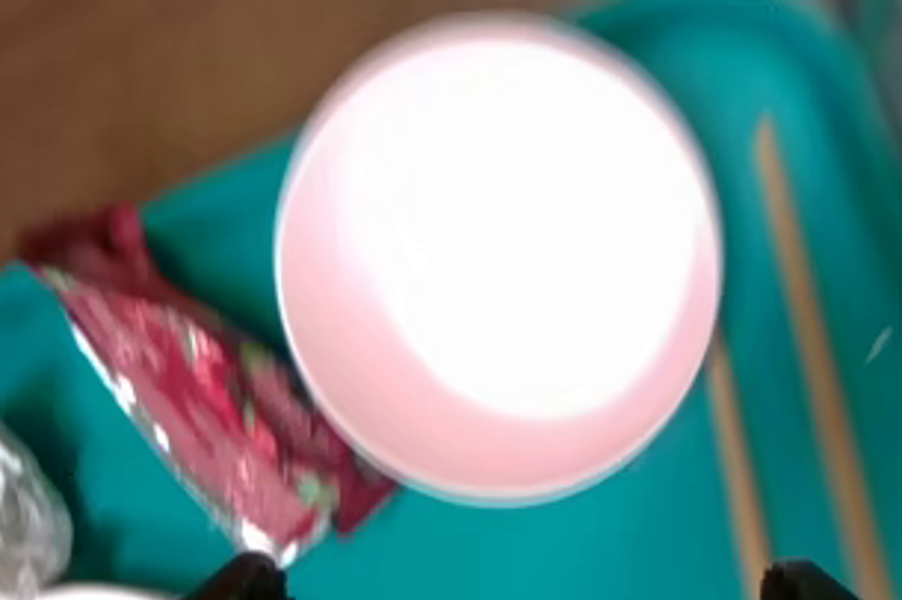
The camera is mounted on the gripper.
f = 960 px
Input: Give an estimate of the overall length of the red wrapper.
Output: Roughly 12.6 centimeters
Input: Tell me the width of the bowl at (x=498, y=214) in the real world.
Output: Roughly 11.5 centimeters
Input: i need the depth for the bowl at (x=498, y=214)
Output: Roughly 26.5 centimeters
